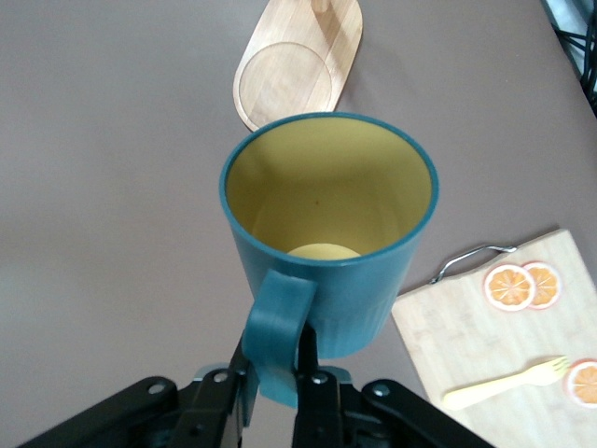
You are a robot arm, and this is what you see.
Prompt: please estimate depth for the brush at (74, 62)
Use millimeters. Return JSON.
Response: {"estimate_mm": null}

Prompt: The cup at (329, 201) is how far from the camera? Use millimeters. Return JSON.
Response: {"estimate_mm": 194}

